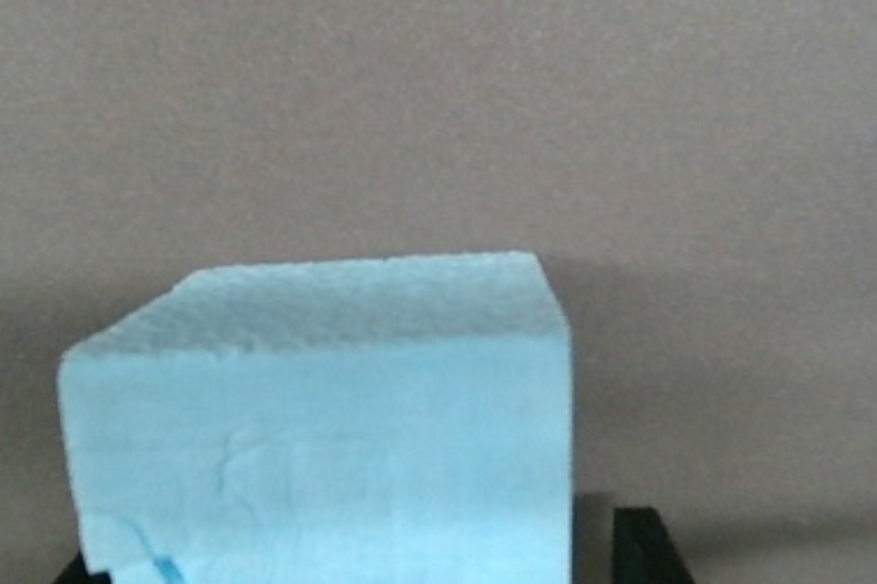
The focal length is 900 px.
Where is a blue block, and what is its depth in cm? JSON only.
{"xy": [319, 451], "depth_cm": 10.0}
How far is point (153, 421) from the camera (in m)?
0.100
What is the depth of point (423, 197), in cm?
15.4
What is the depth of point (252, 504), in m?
0.100
